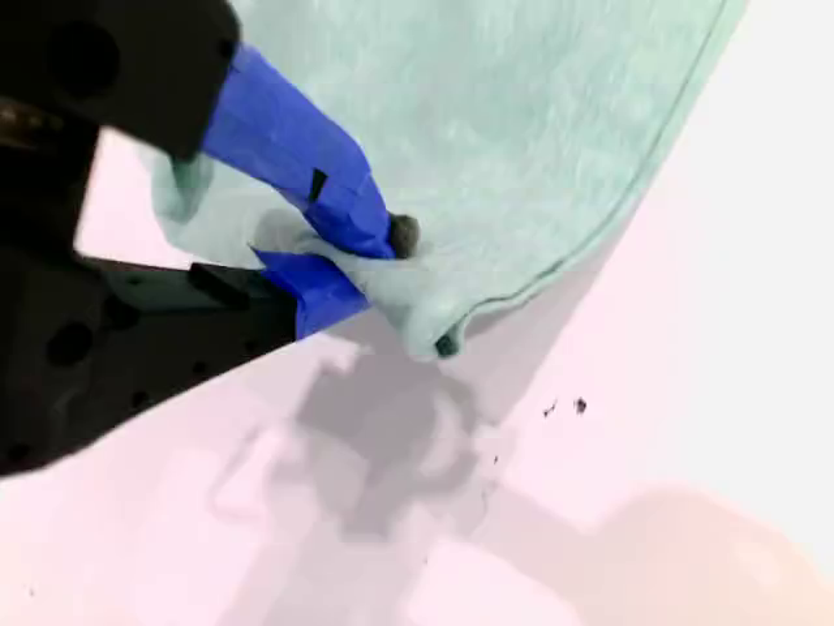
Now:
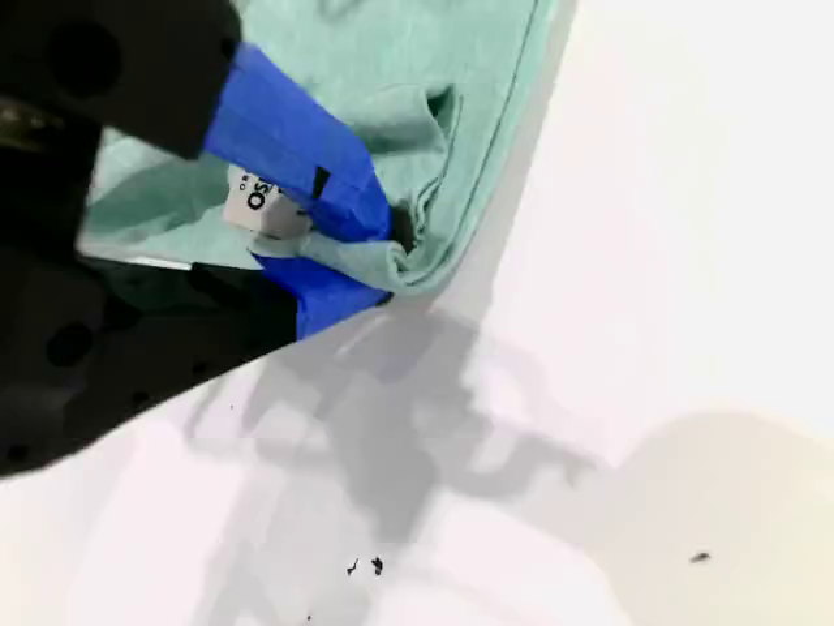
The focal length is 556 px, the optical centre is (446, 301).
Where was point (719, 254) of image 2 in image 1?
out of view
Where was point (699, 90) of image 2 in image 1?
out of view
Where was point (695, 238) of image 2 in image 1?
out of view
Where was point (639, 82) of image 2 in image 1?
out of view
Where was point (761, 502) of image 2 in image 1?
out of view
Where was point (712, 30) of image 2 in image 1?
out of view
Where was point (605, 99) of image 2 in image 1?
out of view
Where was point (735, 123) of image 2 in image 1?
out of view
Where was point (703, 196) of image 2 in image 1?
out of view
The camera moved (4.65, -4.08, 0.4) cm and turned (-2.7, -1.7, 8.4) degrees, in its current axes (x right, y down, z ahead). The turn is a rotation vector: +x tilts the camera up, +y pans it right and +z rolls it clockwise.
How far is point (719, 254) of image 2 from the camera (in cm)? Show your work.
Same point in image 1: out of view, so can't triangulate
Depth by eye: about 9.0 cm
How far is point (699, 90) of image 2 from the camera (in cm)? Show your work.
Same point in image 1: out of view, so can't triangulate
Depth by eye: about 9.3 cm
